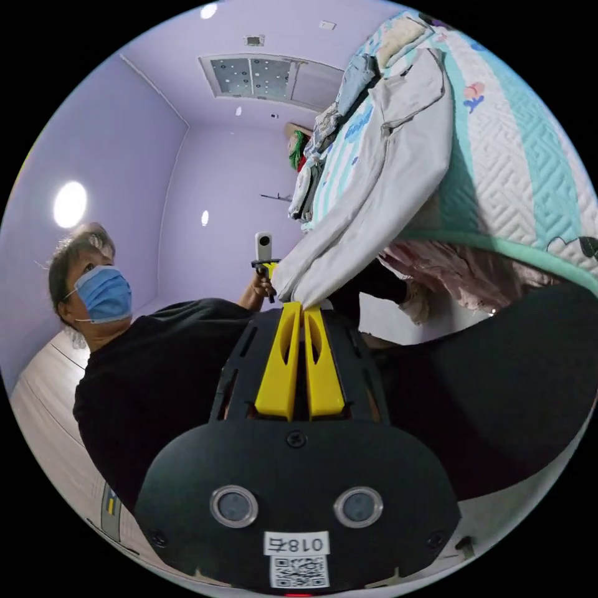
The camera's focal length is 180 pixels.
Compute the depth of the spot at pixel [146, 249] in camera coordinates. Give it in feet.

7.2 feet

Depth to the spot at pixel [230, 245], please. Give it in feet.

8.7 feet

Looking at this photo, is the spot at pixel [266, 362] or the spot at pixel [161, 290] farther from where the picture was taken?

the spot at pixel [161, 290]

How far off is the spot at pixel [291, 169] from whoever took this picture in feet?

7.5 feet

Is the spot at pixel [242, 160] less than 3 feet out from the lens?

no

